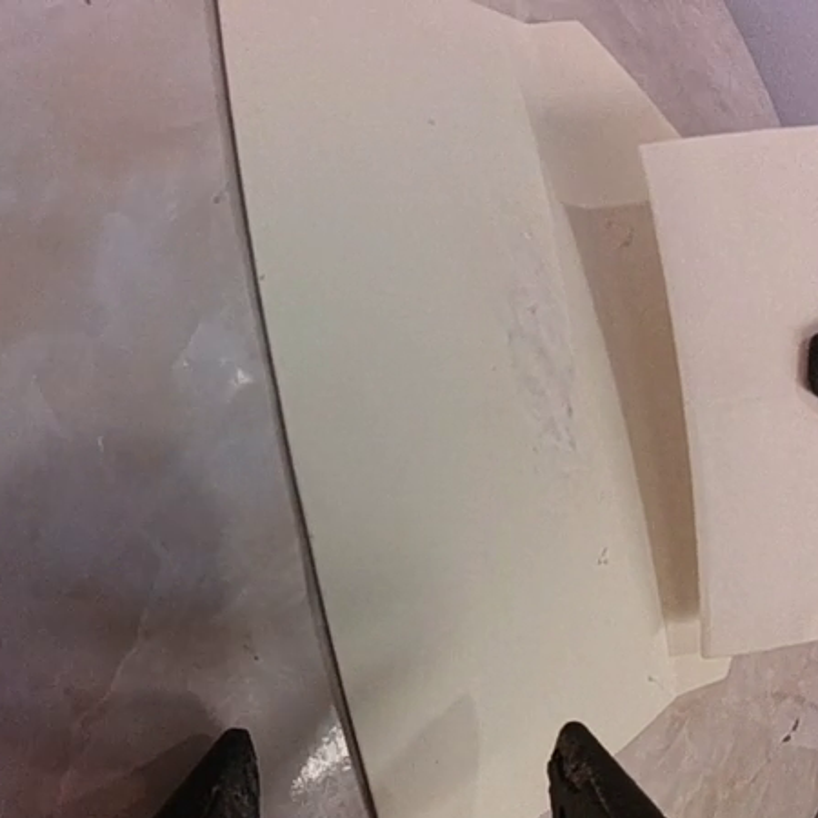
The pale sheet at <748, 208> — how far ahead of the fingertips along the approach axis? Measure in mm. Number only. 85
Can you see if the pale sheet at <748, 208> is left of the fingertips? No
